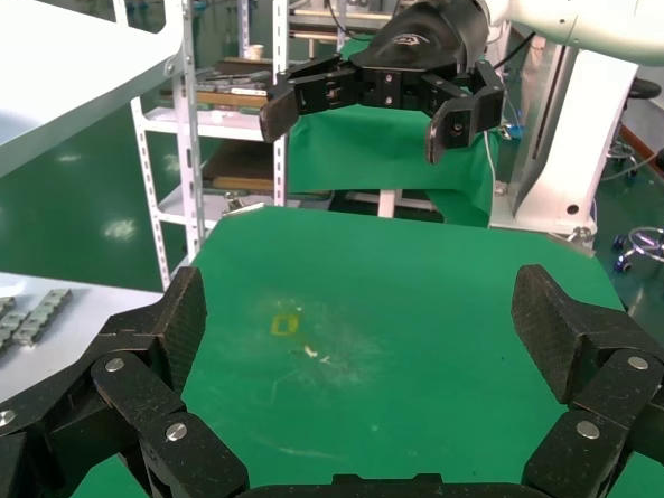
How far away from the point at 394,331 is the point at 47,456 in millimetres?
500

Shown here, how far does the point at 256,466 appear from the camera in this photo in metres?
0.416

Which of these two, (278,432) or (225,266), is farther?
(225,266)

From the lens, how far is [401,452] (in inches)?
17.35

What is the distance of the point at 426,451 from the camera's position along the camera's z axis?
0.445 m

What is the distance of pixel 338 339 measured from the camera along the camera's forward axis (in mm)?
555

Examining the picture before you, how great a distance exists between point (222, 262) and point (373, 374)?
0.867ft

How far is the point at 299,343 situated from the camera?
54.5 centimetres

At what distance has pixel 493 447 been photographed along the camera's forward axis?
45.5cm

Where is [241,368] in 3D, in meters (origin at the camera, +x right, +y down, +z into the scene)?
(-0.094, 0.124, 0.504)

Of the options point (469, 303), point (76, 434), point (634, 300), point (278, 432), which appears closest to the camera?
point (76, 434)

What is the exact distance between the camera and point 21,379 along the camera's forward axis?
1.943 ft

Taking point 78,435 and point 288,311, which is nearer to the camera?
point 78,435

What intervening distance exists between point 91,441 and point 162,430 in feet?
0.076

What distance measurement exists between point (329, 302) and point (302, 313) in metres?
0.040

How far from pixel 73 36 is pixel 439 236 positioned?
0.553 m

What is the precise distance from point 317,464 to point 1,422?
370mm

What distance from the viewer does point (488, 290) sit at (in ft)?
2.145

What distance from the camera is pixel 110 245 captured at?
6.658 ft

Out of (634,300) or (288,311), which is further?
(634,300)

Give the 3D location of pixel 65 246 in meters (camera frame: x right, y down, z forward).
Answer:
(-1.113, -0.010, 2.006)

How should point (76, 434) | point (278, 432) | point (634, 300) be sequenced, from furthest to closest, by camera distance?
1. point (634, 300)
2. point (278, 432)
3. point (76, 434)

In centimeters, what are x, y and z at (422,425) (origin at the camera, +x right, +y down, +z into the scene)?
(8.7, 17.0, 46.7)
